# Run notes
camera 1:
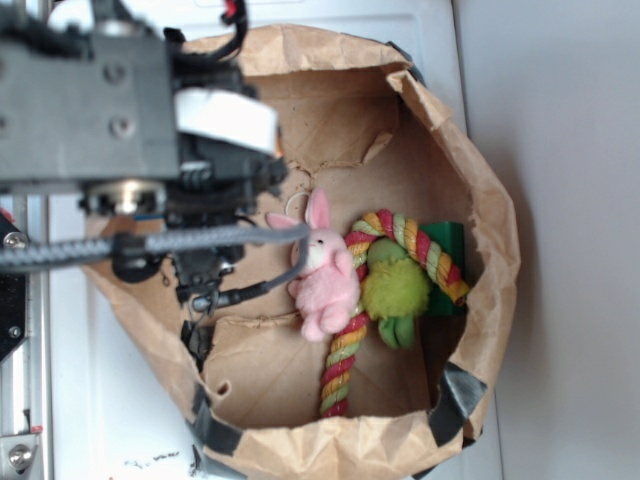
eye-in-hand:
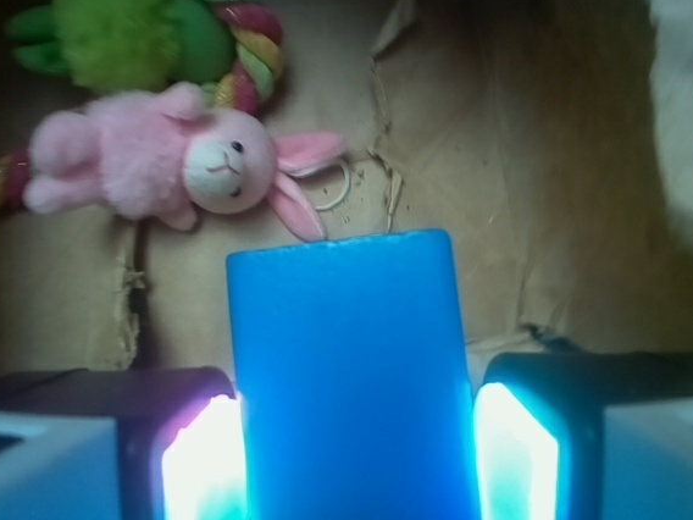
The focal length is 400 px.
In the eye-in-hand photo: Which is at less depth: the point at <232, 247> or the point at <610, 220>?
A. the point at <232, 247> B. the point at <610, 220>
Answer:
B
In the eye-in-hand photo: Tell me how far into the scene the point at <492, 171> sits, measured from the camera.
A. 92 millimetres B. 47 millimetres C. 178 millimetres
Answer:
C
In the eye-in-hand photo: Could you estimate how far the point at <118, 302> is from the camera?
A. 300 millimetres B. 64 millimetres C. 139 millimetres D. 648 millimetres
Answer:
C
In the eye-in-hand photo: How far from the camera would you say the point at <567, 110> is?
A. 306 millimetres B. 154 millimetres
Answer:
B
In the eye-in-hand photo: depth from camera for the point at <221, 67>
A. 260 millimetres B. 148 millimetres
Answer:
B
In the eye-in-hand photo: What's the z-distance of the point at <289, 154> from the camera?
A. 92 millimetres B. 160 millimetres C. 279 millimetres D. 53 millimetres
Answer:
B
